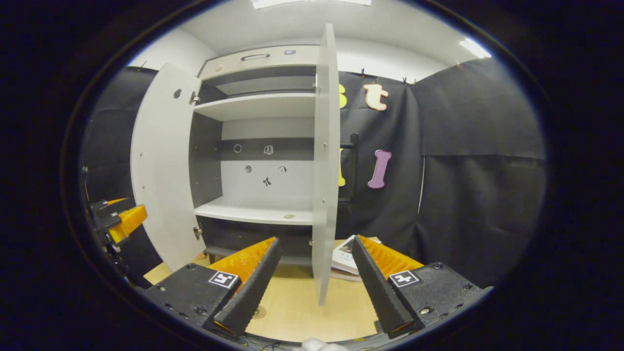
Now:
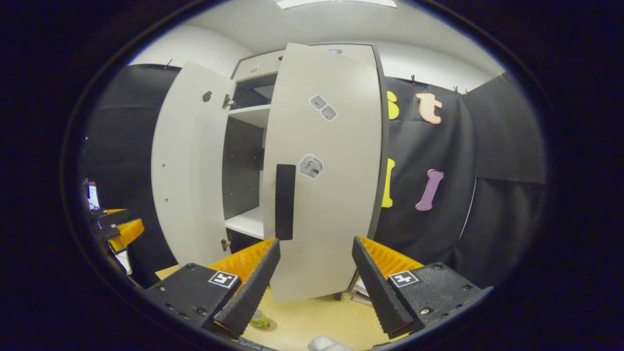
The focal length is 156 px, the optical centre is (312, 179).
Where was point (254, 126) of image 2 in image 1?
[214, 120]
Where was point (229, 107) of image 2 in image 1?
[194, 103]
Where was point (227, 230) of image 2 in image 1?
[197, 218]
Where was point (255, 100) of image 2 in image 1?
[216, 96]
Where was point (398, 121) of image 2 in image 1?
[346, 110]
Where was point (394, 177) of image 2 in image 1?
[344, 159]
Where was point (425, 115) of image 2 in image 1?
[371, 103]
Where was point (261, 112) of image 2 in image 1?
[220, 107]
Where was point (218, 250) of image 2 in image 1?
[191, 238]
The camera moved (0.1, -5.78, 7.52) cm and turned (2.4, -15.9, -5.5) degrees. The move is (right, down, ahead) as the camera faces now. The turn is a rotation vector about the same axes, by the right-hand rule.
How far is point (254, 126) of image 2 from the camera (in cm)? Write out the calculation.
In image 1: (214, 120)
Lens distortion: too large to triangulate
Depth by eye ≈ 60.5 cm
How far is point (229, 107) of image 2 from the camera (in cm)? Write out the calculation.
In image 1: (194, 103)
Lens distortion: too large to triangulate
Depth by eye ≈ 42.6 cm
